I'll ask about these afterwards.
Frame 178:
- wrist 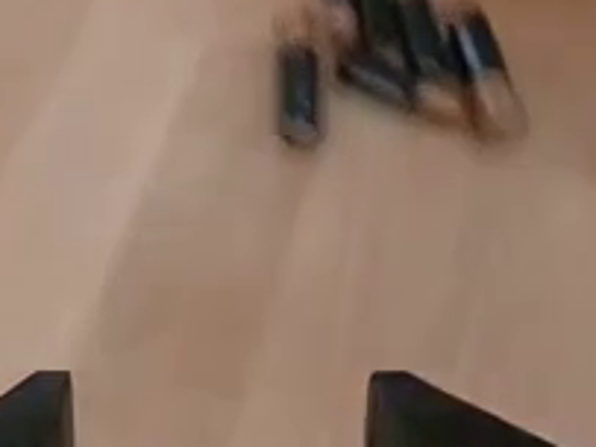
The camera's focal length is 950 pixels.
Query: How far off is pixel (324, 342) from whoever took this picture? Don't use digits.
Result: twenty-seven centimetres
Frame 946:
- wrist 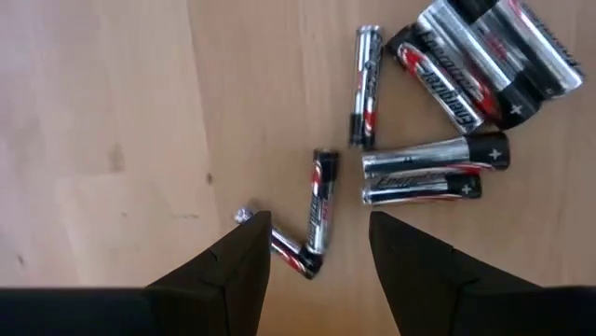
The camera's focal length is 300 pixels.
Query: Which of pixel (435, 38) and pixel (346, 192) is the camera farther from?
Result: pixel (346, 192)
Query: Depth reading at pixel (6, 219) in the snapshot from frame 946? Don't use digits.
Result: seventeen centimetres
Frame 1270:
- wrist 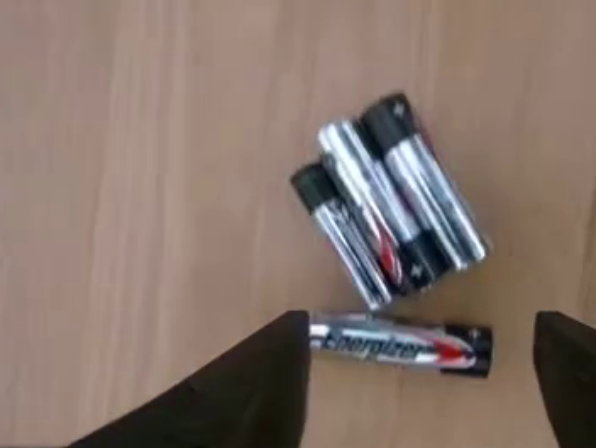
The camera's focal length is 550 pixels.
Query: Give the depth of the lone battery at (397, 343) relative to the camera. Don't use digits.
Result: fourteen centimetres
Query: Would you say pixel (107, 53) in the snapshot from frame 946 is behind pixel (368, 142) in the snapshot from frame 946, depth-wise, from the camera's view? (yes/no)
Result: yes
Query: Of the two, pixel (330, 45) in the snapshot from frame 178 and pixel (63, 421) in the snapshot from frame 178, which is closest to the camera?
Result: pixel (63, 421) in the snapshot from frame 178
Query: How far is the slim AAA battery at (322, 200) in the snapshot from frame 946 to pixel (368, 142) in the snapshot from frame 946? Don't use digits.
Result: three centimetres
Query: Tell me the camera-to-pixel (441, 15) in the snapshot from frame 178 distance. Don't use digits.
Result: thirty-four centimetres
